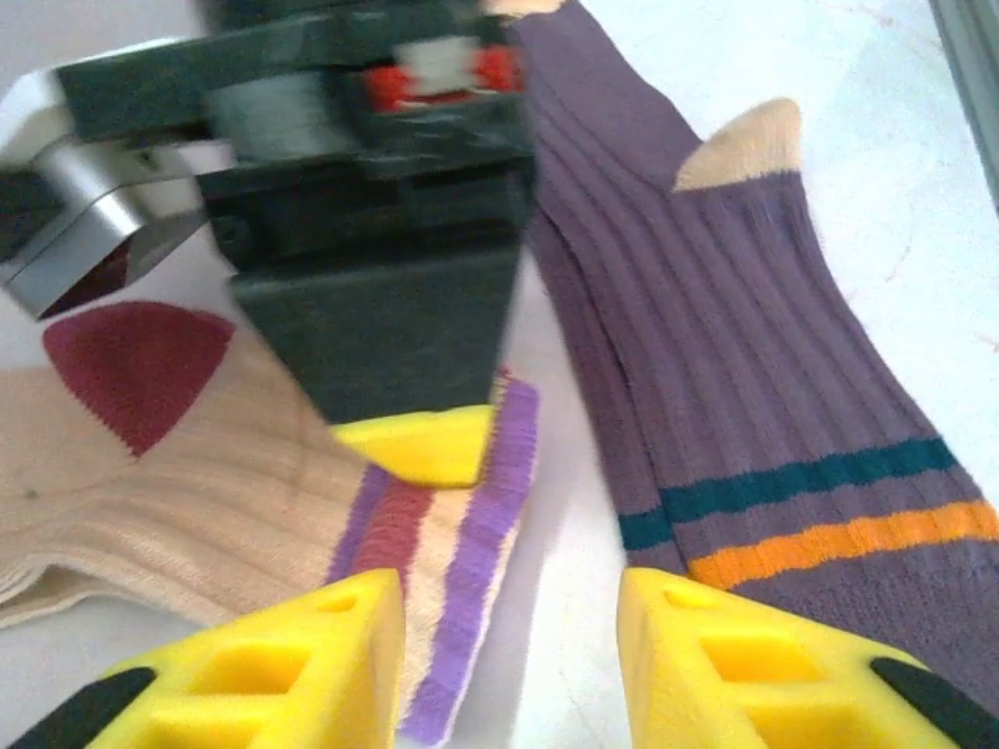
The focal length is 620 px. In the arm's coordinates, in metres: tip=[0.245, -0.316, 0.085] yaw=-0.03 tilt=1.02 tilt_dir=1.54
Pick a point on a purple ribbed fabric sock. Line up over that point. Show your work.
Purple ribbed fabric sock: pixel (817, 498)
Where the gripper would land: (510, 664)
Error right in the image ~ 0.082 m
Error up in the image ~ 0.038 m
Image right, in the arm's axes = (cos(yaw), sin(yaw)) = (cos(-0.03), sin(-0.03)) = (1.000, -0.030)
Image up, in the arm's axes = (-sin(yaw), cos(yaw)) = (0.030, 1.000)
Move = error right * image right + error up * image up = 0.082 * (1.000, -0.030) + 0.038 * (0.030, 1.000) = (0.083, 0.036) m
Goal = tip + move = (0.245, -0.316) + (0.083, 0.036) = (0.328, -0.280) m
Length of the move = sqrt(0.083**2 + 0.036**2) = 0.090 m
Lined up to begin with (within 0.02 m)? 0.090 >= 0.02, so no
